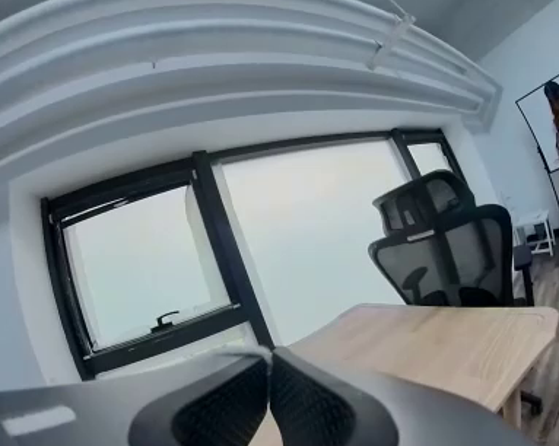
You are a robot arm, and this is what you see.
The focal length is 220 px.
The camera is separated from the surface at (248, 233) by 46.8 inches.
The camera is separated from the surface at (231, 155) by 48.7 inches.
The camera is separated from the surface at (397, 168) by 68.6 inches.
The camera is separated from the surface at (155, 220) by 42.2 inches.
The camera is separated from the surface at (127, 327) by 35.6 inches.
